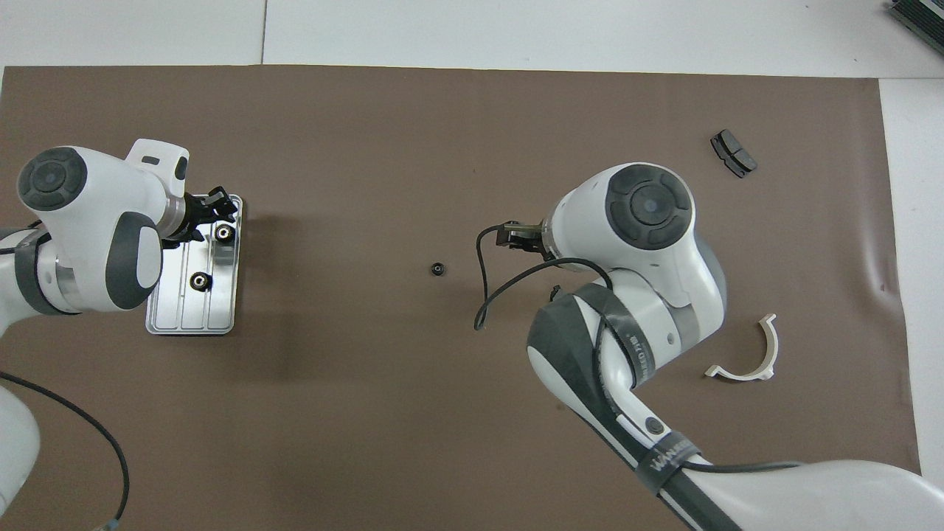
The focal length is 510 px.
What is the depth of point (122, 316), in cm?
85.8
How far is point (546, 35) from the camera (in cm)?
94.1
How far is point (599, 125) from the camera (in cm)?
92.1
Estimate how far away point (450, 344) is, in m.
0.86
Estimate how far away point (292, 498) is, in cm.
82.2
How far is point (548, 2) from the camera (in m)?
0.96
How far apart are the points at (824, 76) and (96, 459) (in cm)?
142.9
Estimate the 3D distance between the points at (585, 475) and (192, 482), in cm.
64.1
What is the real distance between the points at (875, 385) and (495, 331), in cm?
64.7
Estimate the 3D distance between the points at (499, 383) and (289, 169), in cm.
52.6
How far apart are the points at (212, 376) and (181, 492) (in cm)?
18.6
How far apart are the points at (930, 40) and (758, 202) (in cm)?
46.4
